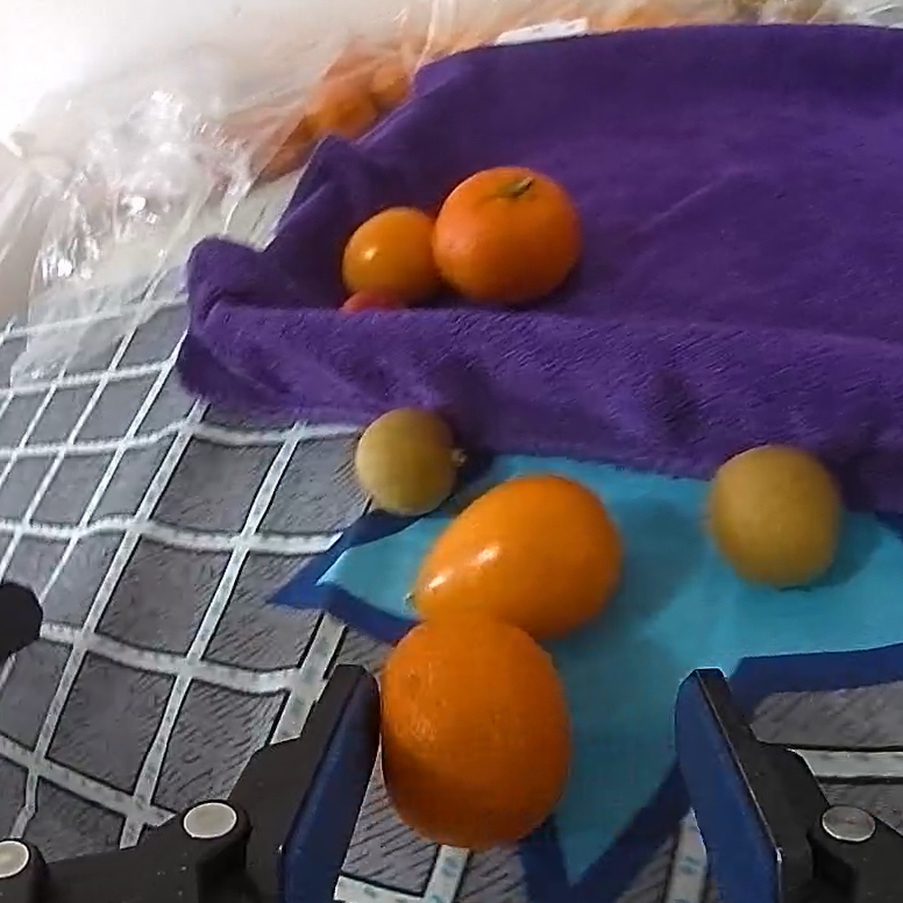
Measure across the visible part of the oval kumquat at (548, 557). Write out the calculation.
Actual span: about 3.5 cm
Edge pixels: (436, 539), (621, 570)
Apparent span = sqrt((621 - 436)^2 + (570 - 539)^2) = 188 px
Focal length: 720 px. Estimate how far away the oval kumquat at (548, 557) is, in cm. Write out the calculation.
Distance from the camera = focal length * actual span / apparent span = 720 * 3.5 / 188 = 13.4 cm
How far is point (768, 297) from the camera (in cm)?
18.0
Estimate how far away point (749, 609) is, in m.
0.135
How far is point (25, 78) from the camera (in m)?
0.459
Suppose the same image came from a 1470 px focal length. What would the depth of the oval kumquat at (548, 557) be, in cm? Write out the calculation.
Distance from the camera = focal length * actual span / apparent span = 1470 * 3.5 / 188 = 27.4 cm
